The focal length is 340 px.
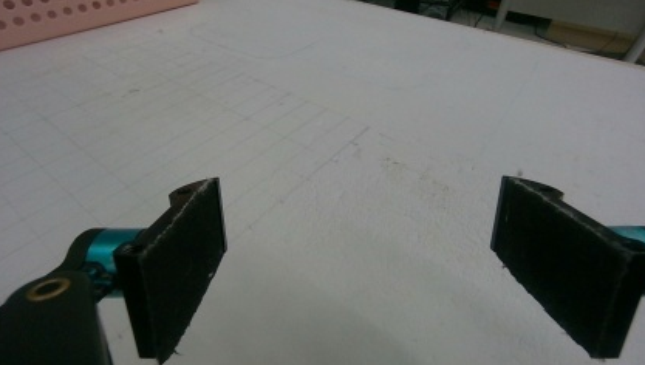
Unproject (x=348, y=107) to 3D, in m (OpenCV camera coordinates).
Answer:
(0.021, -0.060, 0.267)

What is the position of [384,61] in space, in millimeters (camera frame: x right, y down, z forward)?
(61, -120, 332)

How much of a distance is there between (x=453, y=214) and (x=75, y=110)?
0.932 ft

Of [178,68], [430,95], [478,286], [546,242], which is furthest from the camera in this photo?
[178,68]

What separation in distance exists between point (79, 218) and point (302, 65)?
0.223 meters

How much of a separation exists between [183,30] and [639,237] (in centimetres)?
43.4

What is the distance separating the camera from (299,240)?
17.1 cm

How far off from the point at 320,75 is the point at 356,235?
184mm

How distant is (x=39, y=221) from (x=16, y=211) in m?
0.019

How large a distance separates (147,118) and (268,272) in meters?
0.168

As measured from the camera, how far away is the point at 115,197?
0.191 metres

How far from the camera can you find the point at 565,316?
0.243 ft

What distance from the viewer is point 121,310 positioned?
137 mm

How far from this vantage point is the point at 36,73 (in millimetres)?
302

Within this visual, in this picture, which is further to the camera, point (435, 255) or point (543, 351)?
point (435, 255)

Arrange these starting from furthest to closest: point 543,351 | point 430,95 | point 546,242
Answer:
point 430,95 > point 543,351 > point 546,242

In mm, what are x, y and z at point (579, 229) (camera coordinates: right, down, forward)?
(53, 10, 69)

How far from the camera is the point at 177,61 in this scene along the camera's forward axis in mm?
326

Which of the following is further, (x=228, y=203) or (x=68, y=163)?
(x=68, y=163)

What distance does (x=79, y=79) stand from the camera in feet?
0.968

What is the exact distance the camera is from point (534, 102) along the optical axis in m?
0.278

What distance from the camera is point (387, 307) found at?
14.6cm

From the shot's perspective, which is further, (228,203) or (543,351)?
(228,203)
